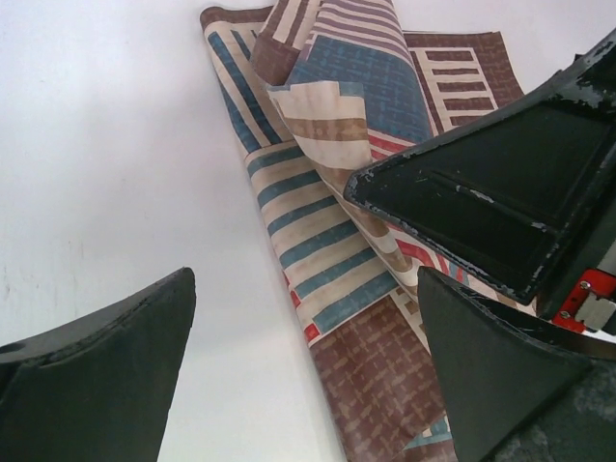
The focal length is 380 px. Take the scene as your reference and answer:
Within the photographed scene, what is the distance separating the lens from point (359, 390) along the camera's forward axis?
9.63 inches

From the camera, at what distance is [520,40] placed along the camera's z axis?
1.407 ft

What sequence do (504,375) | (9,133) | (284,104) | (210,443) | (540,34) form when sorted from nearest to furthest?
(504,375), (284,104), (210,443), (9,133), (540,34)

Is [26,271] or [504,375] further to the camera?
[26,271]

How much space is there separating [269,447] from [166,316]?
16.0 centimetres

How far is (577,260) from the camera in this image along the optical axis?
0.10 m

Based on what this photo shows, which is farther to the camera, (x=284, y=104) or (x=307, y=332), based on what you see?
(x=307, y=332)

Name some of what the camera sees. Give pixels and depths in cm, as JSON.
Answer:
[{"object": "mat", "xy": [327, 242], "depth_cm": 28.8}]

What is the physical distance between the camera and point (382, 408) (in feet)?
0.81

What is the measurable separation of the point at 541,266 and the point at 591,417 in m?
0.06

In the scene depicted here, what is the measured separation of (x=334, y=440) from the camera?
243mm

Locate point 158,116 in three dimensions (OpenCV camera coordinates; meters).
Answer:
(-0.124, -0.095, 0.312)

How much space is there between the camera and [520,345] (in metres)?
0.08

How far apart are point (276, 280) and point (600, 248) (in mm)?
208

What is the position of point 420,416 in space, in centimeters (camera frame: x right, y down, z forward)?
(7.5, 12.4, 24.8)

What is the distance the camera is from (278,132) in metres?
0.32

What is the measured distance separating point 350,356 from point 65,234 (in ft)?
0.71

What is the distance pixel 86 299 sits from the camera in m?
0.25
